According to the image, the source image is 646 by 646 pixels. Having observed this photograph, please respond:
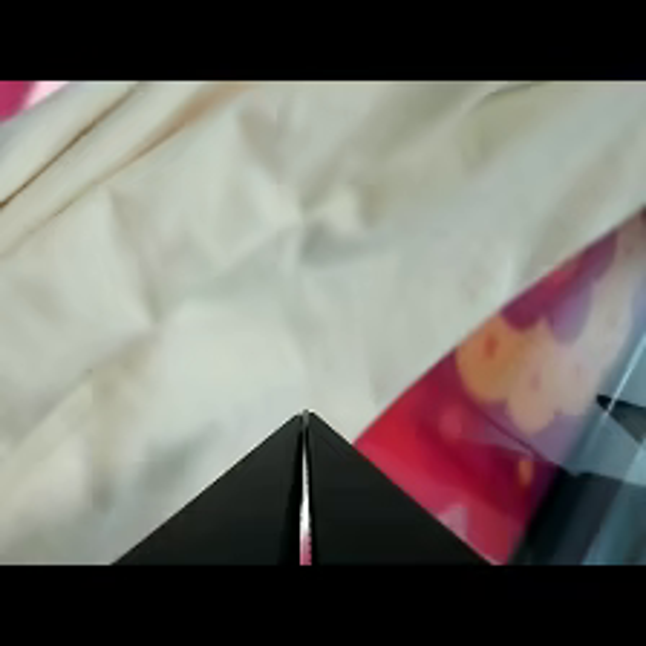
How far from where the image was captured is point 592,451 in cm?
44.4

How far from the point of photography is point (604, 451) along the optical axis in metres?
0.45

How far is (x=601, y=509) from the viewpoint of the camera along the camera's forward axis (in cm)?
43.7

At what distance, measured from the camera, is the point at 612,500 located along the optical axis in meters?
0.44

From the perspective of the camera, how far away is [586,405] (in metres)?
0.43

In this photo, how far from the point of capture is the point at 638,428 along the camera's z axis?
467 millimetres

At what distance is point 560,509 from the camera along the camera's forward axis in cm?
42.4

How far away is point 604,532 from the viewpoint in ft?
1.42

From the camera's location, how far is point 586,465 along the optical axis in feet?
1.45
